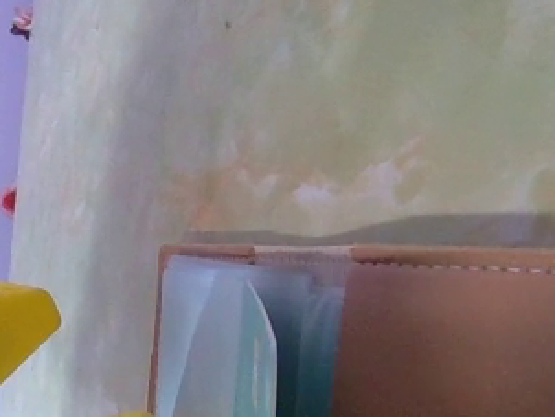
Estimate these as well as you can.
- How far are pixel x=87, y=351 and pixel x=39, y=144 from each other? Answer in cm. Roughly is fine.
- 25 centimeters
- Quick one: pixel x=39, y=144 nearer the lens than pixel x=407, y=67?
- no
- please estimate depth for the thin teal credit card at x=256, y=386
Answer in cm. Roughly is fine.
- 13 centimeters
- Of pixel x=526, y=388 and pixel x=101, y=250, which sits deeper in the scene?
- pixel x=101, y=250
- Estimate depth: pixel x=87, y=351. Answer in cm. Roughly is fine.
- 30 centimeters
